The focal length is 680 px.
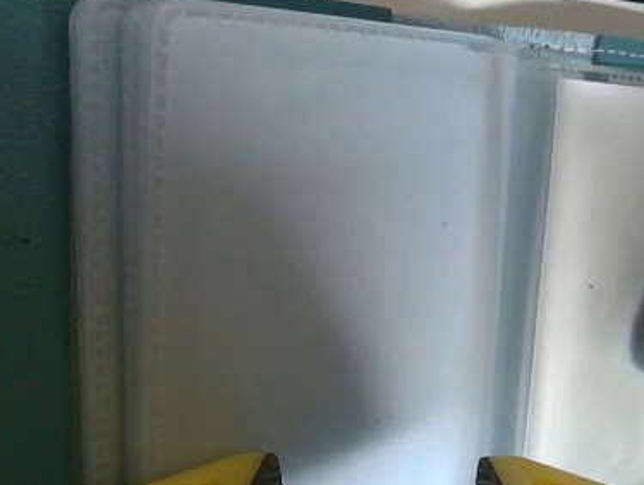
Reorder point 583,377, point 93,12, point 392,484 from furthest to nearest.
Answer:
point 583,377
point 392,484
point 93,12

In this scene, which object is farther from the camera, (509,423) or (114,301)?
(509,423)

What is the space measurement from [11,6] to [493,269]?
7.5 cm

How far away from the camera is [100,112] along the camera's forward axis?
0.245ft

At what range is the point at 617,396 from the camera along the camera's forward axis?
132mm

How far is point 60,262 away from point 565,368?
0.088 metres

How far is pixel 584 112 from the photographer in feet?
0.359

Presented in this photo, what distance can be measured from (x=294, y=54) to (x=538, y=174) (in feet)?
0.161

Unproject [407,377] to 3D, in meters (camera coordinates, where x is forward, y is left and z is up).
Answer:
(0.101, -0.013, -0.020)

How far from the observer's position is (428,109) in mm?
93

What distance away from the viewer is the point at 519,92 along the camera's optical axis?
10.4cm

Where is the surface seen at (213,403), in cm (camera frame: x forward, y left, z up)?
(8.6, 1.3, -2.0)

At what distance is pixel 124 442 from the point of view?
0.084 metres

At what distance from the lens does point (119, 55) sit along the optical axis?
7.4cm

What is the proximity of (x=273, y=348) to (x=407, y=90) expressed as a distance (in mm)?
38

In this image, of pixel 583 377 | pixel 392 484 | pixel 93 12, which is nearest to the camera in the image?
pixel 93 12

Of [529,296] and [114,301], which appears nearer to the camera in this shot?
[114,301]

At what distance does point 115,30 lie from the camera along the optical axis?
74 mm

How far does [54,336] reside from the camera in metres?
0.080

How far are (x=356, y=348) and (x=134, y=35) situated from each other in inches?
1.95

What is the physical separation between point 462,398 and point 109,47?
0.073 m

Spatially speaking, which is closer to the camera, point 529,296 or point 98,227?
point 98,227

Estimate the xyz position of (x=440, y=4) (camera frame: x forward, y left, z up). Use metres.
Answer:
(0.109, -0.019, 0.039)
